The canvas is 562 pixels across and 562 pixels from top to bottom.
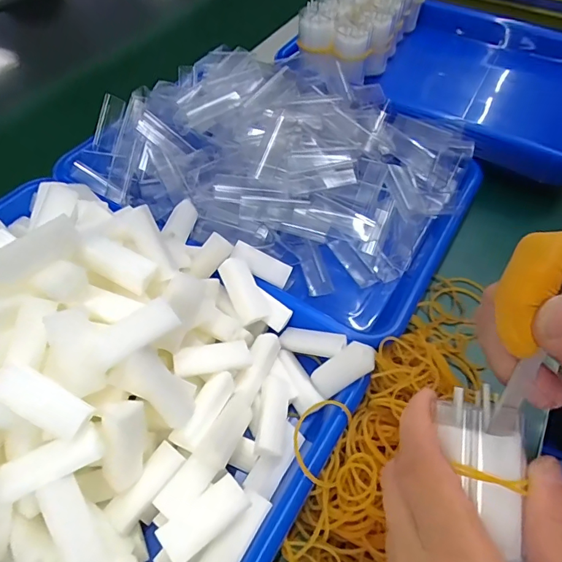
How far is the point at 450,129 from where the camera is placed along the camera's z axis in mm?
416

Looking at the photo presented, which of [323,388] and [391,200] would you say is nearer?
[323,388]

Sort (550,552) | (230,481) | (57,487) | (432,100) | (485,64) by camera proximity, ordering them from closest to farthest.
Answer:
(550,552), (57,487), (230,481), (432,100), (485,64)

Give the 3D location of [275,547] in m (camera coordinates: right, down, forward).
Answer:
(-0.003, 0.140, 0.228)

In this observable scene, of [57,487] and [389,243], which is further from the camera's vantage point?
[389,243]

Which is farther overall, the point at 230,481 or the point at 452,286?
the point at 452,286

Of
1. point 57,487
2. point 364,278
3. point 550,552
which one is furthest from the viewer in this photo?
point 364,278

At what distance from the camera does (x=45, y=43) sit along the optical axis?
1879mm

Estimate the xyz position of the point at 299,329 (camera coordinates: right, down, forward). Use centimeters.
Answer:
(1.3, 3.4, 30.6)

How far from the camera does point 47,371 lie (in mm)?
217

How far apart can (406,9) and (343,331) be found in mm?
438

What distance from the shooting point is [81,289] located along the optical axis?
22.7 centimetres

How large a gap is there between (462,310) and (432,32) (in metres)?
0.440

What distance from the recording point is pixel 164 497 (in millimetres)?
228

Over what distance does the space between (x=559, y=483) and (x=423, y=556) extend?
61 millimetres

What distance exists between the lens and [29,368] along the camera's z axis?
0.697 feet

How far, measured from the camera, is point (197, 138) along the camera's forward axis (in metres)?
0.385

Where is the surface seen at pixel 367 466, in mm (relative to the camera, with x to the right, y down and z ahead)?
(48, 103, 240)

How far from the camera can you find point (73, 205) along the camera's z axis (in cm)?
28.6

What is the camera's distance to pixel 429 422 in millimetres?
187

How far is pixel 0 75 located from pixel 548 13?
6.528ft

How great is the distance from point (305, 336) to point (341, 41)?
319 mm

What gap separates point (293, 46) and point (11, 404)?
432mm
